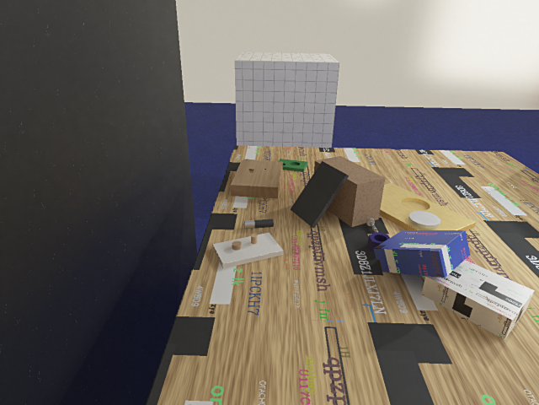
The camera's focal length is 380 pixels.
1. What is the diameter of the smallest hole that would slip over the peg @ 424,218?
approximately 5.2 cm
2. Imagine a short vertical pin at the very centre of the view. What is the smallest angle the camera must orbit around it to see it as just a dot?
approximately 63°
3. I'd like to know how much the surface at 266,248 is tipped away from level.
approximately 0°
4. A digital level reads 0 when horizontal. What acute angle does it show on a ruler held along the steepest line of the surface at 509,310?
approximately 0°
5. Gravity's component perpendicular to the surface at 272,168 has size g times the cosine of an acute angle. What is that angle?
approximately 0°
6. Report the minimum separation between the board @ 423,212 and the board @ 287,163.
approximately 16.3 cm
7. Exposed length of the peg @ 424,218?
approximately 0.7 cm
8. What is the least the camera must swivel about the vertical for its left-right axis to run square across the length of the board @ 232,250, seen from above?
approximately 67°
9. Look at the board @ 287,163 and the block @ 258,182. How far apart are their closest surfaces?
approximately 1.1 cm
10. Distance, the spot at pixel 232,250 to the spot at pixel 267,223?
approximately 9.7 cm
